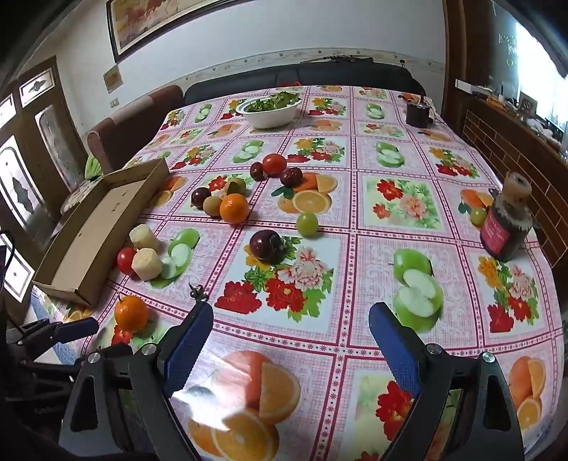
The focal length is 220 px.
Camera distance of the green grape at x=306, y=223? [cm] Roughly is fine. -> Roughly 21 cm from the viewpoint.
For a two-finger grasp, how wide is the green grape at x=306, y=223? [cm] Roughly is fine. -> Maybe 2 cm.
